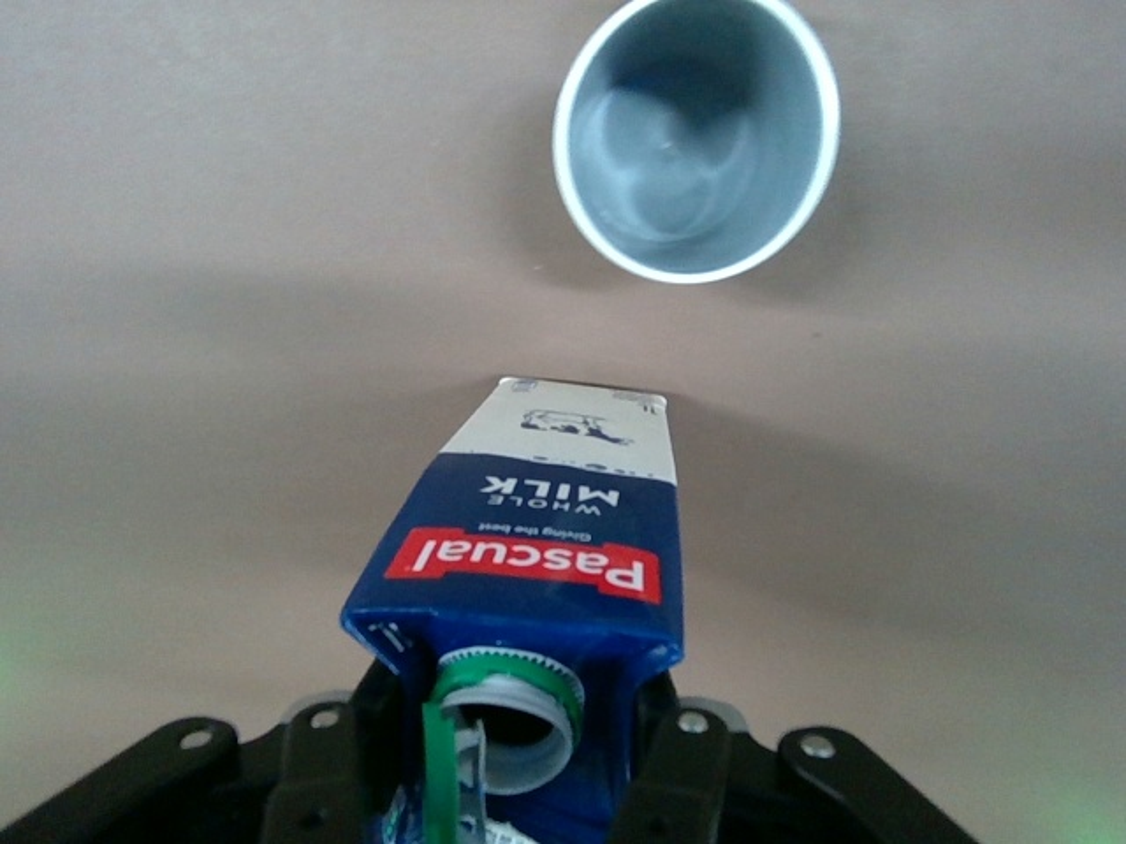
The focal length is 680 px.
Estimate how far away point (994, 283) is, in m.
0.29
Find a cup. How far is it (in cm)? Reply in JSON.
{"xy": [697, 127], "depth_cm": 27.7}
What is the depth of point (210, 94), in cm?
29.1
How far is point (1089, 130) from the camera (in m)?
0.27
